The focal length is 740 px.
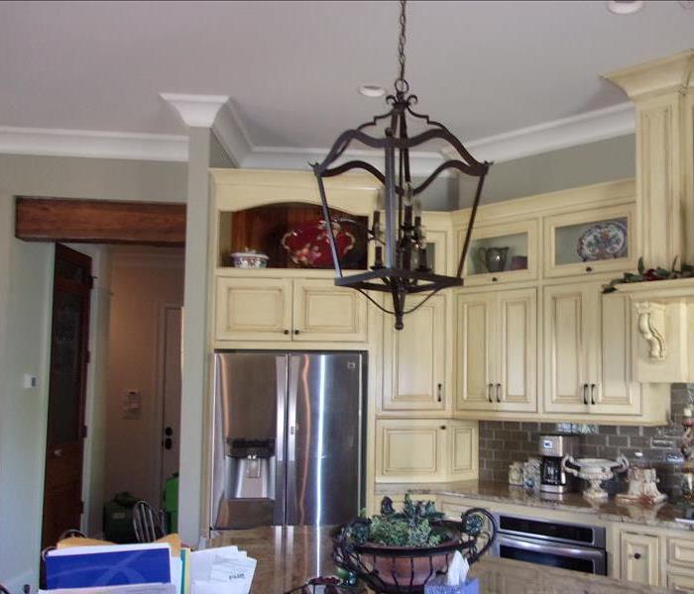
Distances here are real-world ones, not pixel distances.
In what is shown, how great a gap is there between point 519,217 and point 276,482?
1937mm

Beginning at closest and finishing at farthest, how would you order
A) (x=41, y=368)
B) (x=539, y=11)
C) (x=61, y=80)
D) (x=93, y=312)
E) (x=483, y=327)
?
(x=539, y=11), (x=61, y=80), (x=483, y=327), (x=41, y=368), (x=93, y=312)

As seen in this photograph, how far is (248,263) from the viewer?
4121 mm

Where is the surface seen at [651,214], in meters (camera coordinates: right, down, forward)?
(1.38, -0.37, 3.37)

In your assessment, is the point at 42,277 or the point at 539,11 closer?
the point at 539,11

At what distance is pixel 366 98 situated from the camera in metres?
3.73

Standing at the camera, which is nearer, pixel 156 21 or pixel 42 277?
pixel 156 21

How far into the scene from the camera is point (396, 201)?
1.83m

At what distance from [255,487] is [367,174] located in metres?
1.79

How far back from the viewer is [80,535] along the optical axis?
268 cm

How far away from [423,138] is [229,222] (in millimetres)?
2668

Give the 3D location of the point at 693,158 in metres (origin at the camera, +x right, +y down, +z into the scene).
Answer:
(1.54, -0.61, 3.31)

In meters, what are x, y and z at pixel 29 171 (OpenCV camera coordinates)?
(-1.89, -0.75, 4.43)

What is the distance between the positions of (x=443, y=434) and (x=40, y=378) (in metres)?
2.69

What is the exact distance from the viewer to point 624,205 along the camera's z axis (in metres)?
3.65

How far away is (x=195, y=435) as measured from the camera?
385 cm

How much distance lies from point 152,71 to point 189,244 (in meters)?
0.92

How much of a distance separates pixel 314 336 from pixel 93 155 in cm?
174

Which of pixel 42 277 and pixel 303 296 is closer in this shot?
pixel 303 296

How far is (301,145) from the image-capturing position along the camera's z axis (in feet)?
14.8

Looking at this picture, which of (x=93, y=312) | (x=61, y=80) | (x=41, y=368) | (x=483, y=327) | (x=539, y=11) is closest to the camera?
(x=539, y=11)

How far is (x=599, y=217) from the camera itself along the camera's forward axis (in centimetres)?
376

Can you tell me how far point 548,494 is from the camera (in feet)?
12.7
